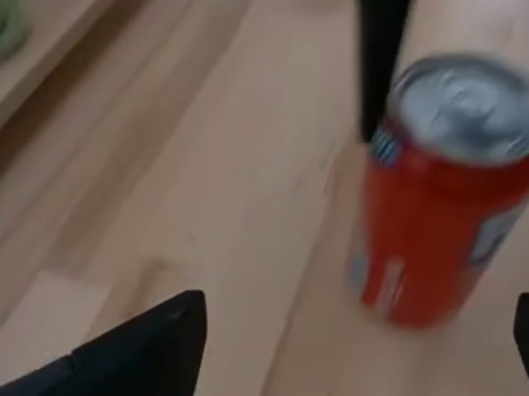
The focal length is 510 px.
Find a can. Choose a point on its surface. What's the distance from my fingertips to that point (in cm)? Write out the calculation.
Where the fingertips would meet: at (366, 318), depth ≈ 11.0 cm
Can: at (458, 146), depth ≈ 16.5 cm
Ahead = object depth - fingertip depth = 16.5 - 11.0 = 5.5 cm
Right of the fingertips ≈ 3.5 cm
Down from the fingertips ≈ -4.6 cm
Total distance = √(ahead² + right² + down²) = √(5.5² + 3.5² + (-4.6)²) = 8.0 cm
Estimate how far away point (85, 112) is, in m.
0.338
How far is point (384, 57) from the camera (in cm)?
14.9
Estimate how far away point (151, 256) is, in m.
0.278
